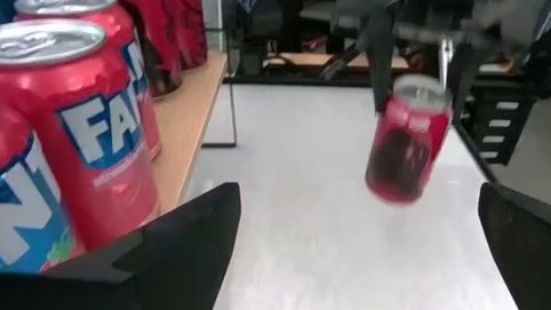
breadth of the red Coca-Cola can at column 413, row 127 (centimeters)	6
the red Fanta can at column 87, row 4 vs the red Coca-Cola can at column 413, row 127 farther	red Coca-Cola can
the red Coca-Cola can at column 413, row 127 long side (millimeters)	122
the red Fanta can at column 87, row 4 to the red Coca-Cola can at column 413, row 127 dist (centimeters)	25
